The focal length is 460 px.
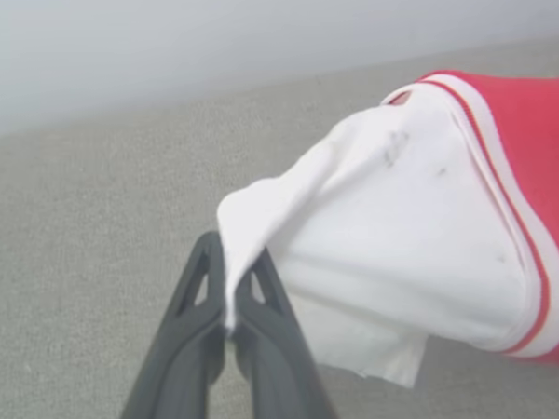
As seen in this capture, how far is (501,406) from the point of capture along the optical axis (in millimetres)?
257

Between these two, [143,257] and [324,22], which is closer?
[143,257]

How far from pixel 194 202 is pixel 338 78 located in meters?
0.215

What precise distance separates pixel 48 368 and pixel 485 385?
263mm

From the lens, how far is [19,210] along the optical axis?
36.7cm

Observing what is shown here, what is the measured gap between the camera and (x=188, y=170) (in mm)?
384

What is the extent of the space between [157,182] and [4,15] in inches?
12.37

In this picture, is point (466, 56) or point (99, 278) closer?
point (99, 278)

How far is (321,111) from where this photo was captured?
43.1 cm

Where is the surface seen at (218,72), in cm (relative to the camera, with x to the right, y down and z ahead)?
(-8.3, -18.5, 60.8)

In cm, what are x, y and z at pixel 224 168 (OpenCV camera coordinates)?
(-4.7, -3.5, 38.2)

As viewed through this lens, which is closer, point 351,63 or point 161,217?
point 161,217

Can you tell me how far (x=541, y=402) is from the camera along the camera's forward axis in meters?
0.258

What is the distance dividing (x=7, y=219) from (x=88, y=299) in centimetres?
12.3

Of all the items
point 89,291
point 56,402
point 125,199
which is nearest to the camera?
point 56,402

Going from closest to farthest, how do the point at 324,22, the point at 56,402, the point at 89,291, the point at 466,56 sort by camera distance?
the point at 56,402, the point at 89,291, the point at 466,56, the point at 324,22

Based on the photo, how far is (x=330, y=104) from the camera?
438 millimetres

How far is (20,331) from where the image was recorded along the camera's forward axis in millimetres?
293

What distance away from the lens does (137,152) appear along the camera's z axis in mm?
410

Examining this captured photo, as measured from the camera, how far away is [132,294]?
30.6 centimetres

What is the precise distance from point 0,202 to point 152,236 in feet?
0.510

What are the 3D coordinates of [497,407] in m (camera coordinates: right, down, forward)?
(0.120, 0.110, 0.257)

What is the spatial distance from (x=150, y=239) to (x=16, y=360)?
0.119m
